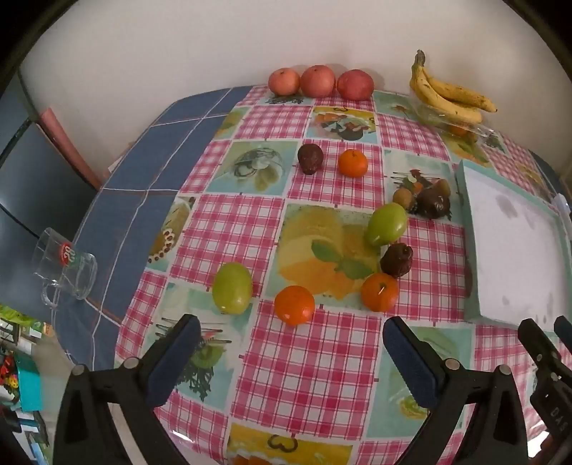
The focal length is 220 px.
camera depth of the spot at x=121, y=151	72.6 cm
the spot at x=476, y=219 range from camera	21.8 cm
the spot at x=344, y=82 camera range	33.2 cm
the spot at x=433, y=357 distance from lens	6.1 cm
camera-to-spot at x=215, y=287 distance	19.4 cm
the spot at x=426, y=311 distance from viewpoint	18.8 cm
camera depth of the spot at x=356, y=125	31.5 cm
